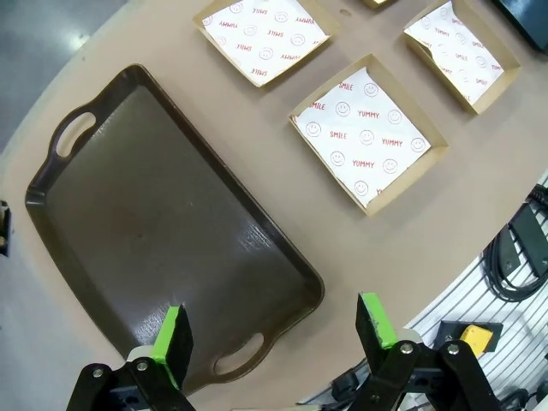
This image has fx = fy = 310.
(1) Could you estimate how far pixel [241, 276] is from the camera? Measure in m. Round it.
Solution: ~0.36 meters
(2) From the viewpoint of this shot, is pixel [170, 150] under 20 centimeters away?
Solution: No
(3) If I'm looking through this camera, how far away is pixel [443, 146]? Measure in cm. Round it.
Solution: ~32 centimeters
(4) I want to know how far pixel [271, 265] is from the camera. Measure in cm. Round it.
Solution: ~36 centimeters
